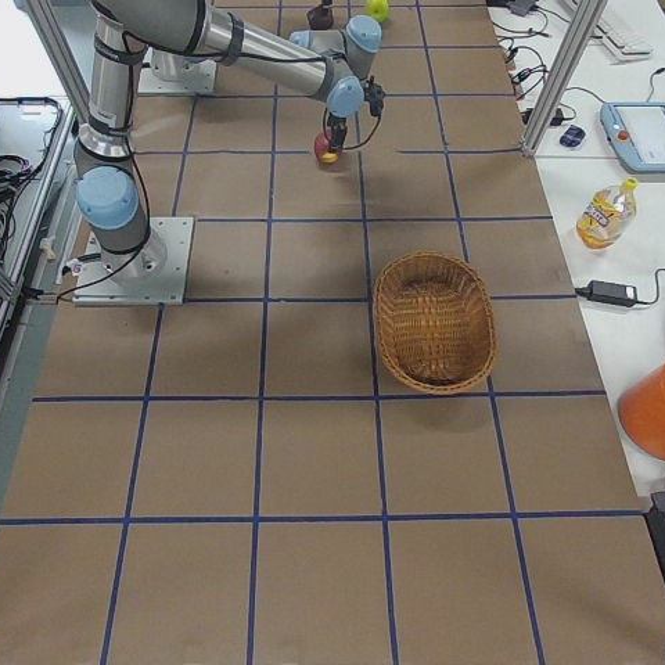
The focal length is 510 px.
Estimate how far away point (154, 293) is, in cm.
117.8
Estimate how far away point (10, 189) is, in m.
2.226
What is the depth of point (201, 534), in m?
0.932
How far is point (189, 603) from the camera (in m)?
0.880
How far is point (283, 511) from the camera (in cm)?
95.2
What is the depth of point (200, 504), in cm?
95.8
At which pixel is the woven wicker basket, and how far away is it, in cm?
(435, 323), 112.7 cm
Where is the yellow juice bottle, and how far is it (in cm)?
(608, 212), 125.7 cm
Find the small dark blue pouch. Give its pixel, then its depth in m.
(572, 137), 1.520 m
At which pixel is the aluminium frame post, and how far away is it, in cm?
(582, 38), 111.6 cm
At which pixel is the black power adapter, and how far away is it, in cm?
(608, 293), 125.2 cm
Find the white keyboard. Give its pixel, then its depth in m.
(617, 39), 1.741 m
